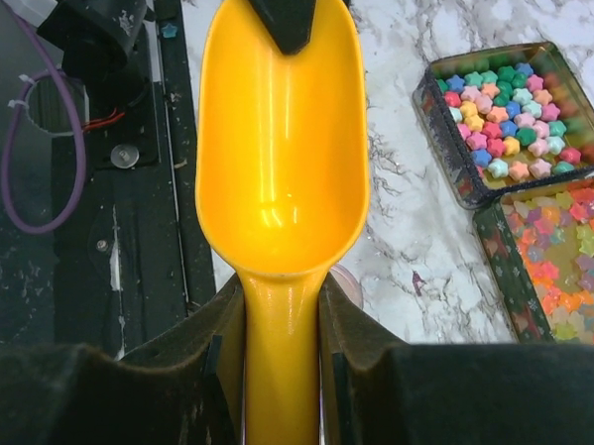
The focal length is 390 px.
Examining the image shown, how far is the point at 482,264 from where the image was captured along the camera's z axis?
0.422m

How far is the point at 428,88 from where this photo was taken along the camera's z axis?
44.8 centimetres

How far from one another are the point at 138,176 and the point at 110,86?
0.318ft

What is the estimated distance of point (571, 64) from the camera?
0.527 meters

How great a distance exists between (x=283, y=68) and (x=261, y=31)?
1.7 centimetres

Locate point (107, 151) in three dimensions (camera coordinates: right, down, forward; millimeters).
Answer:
(-208, -78, 429)

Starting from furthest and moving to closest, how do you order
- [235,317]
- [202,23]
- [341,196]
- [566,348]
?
[202,23]
[341,196]
[235,317]
[566,348]

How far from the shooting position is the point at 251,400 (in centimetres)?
11.1

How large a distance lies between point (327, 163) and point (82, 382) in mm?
119

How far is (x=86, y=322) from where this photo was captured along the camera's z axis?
0.372 meters

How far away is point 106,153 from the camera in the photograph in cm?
42.8

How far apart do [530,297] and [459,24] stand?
387 mm

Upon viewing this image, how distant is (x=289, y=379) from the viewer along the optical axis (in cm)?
11.1

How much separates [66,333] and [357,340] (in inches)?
14.82

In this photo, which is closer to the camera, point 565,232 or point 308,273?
point 308,273

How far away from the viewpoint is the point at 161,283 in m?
0.393

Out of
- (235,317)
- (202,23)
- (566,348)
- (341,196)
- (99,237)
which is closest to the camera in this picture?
(566,348)

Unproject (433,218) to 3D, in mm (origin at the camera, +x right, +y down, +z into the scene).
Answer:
(154, -4, 436)

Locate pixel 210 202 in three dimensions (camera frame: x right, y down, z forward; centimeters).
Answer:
(-2.9, -0.7, 13.2)

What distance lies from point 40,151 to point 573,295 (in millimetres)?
599

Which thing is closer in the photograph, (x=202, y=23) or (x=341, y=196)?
(x=341, y=196)

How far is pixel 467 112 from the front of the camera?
1.529 feet

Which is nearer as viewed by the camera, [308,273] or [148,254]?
[308,273]
